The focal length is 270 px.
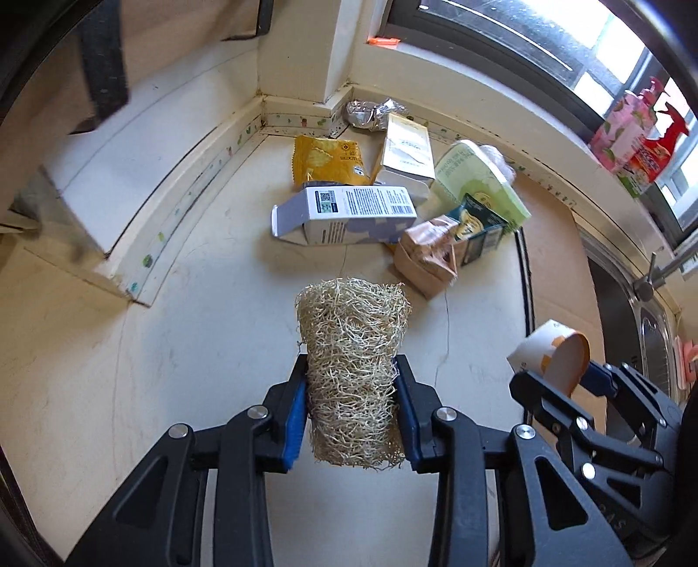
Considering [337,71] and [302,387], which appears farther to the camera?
[337,71]

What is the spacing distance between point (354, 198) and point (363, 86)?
0.815ft

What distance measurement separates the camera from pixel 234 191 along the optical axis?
22.2 centimetres

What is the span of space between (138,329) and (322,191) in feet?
0.573

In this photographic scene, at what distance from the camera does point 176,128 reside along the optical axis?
0.512 feet

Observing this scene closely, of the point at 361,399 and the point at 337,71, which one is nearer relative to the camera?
the point at 361,399

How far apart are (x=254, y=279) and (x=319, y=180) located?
9.3 centimetres

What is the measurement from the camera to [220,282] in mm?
182

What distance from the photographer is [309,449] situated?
14.5cm

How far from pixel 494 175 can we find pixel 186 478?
29.0 cm

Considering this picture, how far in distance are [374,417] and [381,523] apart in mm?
116

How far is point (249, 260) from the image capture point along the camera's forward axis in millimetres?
194

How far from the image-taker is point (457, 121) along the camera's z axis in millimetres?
304

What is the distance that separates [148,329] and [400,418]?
0.587 feet

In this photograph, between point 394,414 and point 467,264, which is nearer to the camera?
point 394,414

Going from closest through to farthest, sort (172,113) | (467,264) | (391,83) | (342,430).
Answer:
(342,430) < (172,113) < (467,264) < (391,83)

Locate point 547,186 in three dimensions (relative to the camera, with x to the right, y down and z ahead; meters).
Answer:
(0.340, -0.185, 0.336)

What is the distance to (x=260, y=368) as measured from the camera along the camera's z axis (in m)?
0.162

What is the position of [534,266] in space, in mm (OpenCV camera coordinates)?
(200, -32, 238)

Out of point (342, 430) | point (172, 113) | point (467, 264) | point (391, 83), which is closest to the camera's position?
point (342, 430)

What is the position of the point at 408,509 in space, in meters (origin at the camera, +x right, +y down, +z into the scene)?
(0.040, 0.143, 0.134)

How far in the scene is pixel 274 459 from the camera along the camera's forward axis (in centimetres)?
6.3

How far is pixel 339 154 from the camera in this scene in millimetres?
201
